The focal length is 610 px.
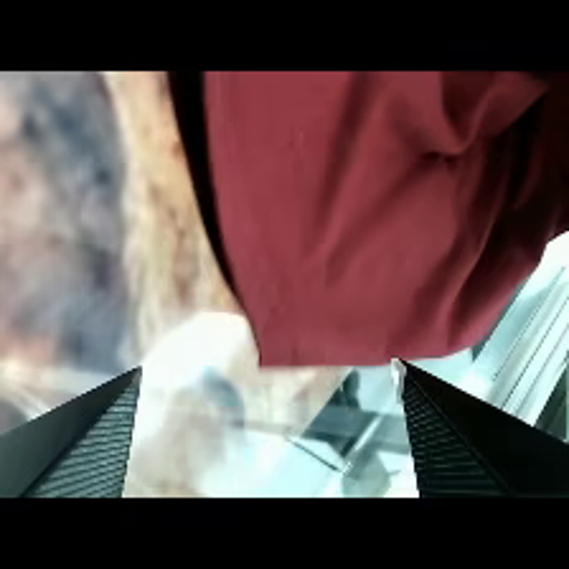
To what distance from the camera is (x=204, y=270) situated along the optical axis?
0.246 metres

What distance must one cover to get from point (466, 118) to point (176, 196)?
20.7 cm

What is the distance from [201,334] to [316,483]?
14.6 centimetres

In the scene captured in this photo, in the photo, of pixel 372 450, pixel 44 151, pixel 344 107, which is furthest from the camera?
pixel 372 450

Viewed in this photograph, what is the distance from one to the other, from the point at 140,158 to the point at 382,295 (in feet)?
0.602

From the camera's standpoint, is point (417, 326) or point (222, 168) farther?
point (417, 326)

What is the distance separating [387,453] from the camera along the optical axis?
0.384 m

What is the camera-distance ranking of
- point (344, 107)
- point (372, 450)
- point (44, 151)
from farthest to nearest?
point (372, 450) → point (344, 107) → point (44, 151)

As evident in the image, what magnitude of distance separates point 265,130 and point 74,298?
0.102 m

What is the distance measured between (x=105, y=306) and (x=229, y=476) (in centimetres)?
12.1

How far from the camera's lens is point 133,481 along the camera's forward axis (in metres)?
0.247

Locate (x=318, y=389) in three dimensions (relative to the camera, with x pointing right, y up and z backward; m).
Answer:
(0.029, -0.052, -0.328)

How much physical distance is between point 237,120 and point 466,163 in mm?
199

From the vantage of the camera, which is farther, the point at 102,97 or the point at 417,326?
the point at 417,326

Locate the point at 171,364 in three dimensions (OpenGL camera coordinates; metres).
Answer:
(-0.038, -0.028, -0.246)

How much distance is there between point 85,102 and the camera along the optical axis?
0.620 feet

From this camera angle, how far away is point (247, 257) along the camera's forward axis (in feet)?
0.854

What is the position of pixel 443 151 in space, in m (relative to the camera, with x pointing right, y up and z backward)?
(0.103, 0.083, -0.353)

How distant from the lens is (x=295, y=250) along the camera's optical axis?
283 millimetres

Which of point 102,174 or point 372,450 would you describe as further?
point 372,450

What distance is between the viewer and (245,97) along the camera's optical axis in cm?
23.5

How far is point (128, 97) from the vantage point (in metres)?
0.200

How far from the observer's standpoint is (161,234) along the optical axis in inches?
8.85
